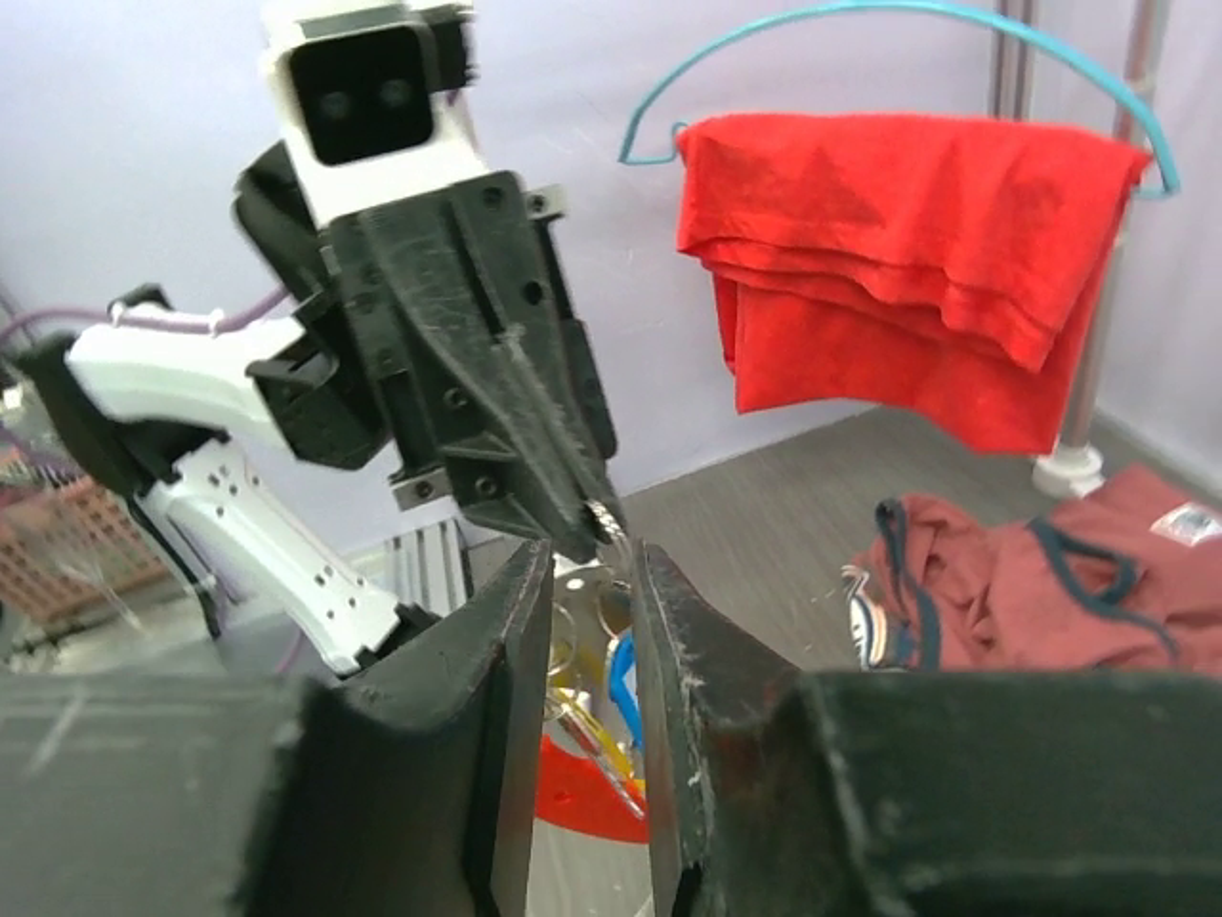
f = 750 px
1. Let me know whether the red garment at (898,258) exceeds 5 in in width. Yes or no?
Yes
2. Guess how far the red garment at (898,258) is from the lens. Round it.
21 in
